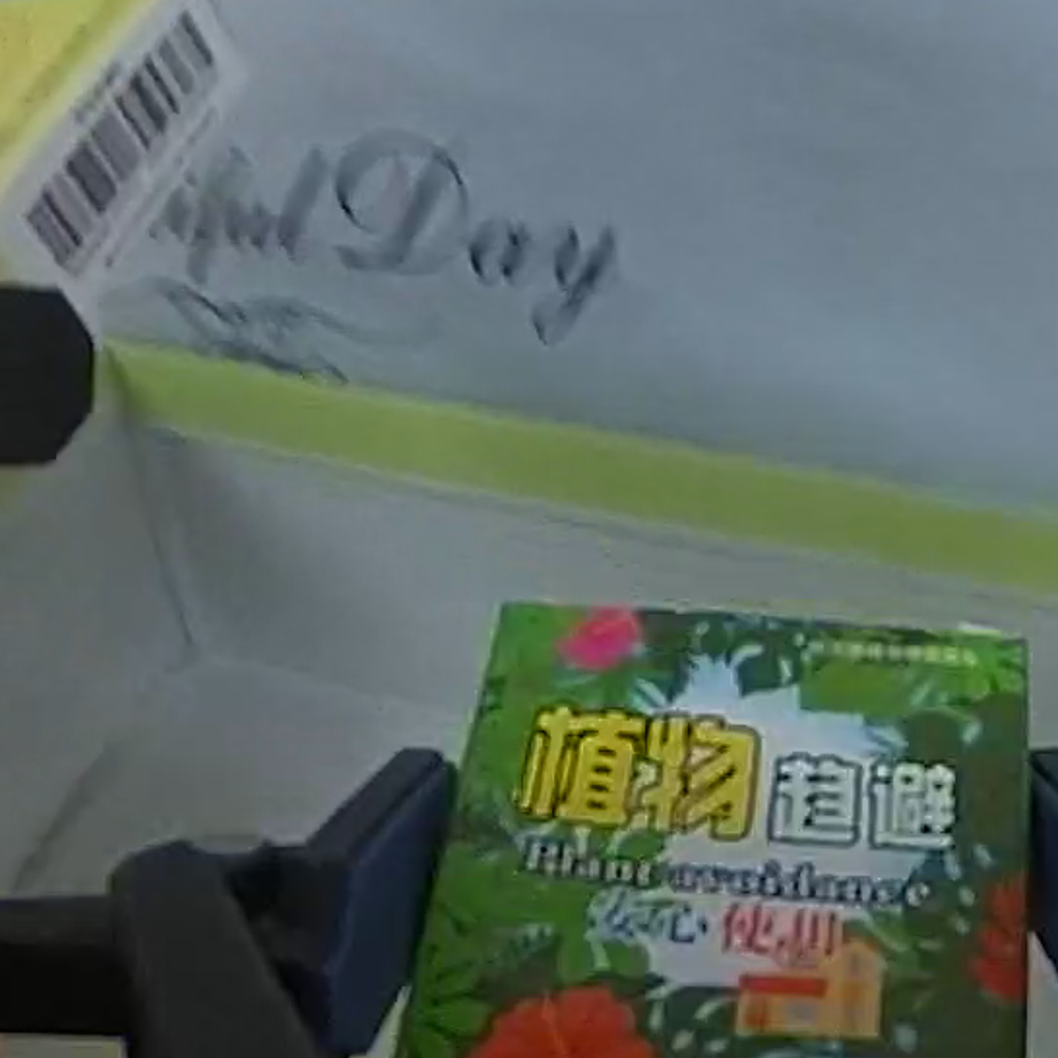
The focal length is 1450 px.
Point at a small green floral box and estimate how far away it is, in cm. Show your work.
Location: (727, 890)
Opposite edges: (437, 879), (1025, 906)
Span in pixels = √((1025 - 437)² + (906 - 879)²) = 589 px
True span ≈ 5.0 cm
Depth = focal length × true span / span in pixels = 1450 × 5.0 / 589 = 12.3 cm
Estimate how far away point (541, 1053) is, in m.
0.11
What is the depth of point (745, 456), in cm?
24.3
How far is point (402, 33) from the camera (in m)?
0.22
